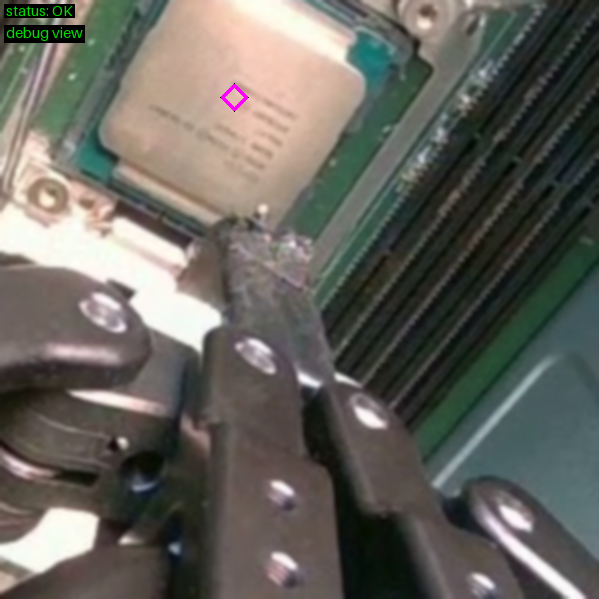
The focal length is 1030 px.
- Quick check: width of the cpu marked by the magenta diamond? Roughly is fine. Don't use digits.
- Four centimetres.
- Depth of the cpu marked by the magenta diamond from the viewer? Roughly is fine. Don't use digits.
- Twenty centimetres.
